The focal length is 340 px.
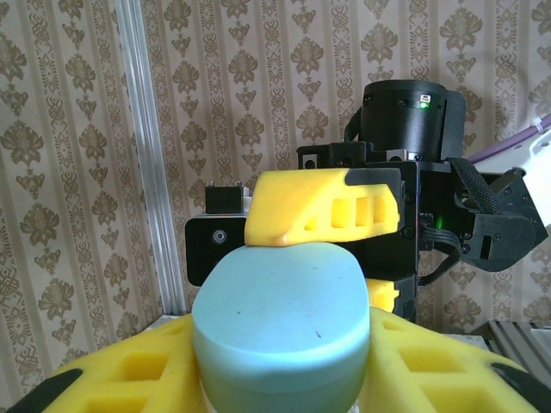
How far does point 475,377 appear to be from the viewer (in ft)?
0.188

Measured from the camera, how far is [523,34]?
0.579 meters

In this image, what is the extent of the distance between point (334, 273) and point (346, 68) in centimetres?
66.6

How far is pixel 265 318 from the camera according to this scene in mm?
68

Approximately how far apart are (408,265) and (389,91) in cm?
12.4

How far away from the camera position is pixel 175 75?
2.532 feet

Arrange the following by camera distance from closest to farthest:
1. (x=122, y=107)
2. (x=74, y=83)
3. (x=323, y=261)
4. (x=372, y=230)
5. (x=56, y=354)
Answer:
(x=323, y=261) < (x=372, y=230) < (x=56, y=354) < (x=74, y=83) < (x=122, y=107)

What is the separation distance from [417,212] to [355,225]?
5.0cm

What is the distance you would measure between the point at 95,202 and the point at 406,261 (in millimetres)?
676

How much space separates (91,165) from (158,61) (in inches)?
11.56

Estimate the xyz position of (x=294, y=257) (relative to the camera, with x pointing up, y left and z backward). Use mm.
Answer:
(-14, -4, -90)

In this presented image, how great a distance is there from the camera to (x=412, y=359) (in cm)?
6.8

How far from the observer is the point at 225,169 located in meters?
0.779

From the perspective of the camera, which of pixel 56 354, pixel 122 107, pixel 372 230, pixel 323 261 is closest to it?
pixel 323 261

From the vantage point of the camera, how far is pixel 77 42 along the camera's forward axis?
0.649 meters

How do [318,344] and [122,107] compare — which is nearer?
[318,344]

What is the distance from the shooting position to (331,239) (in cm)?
11.0

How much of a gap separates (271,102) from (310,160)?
576 mm

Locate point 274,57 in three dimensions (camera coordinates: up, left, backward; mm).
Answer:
(316, 9, -704)

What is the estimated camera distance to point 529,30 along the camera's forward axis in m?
0.576

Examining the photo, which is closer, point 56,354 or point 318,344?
point 318,344

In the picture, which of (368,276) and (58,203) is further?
(58,203)

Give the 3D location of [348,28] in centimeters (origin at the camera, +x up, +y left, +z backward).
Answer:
(35.1, -13.7, -65.5)
